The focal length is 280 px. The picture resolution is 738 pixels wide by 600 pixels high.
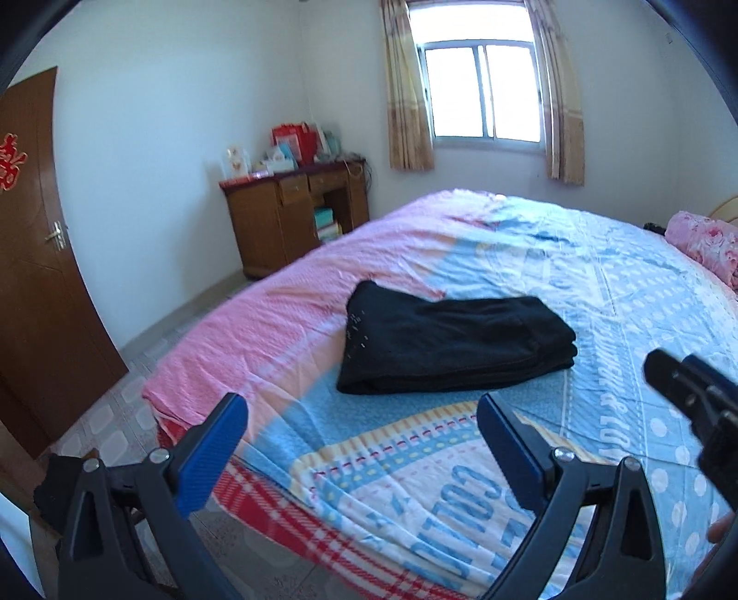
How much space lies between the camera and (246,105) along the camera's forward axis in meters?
1.671

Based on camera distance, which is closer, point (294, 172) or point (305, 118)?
point (294, 172)

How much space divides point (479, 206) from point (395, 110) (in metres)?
1.540

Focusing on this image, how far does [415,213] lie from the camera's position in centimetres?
90.8

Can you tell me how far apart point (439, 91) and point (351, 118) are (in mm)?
860

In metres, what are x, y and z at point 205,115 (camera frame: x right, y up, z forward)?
(-1.123, 1.450, 1.428)

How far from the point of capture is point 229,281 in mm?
2029

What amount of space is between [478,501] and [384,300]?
257mm

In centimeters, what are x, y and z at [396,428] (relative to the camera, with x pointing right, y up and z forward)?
(3.2, -10.2, 24.0)

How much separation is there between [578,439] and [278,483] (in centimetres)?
28.3

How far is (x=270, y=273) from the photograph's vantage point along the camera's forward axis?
2.002 m

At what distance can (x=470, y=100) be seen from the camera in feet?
5.567

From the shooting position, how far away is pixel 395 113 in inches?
74.52

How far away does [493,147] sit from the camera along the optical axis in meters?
1.776

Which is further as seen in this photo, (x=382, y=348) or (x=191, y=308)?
(x=191, y=308)

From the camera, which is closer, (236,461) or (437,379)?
(236,461)

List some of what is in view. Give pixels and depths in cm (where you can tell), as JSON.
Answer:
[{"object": "window", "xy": [482, 93]}, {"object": "black pants", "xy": [455, 330], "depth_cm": 32.2}, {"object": "bed", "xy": [646, 296]}]

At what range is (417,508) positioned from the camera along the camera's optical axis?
0.566 ft
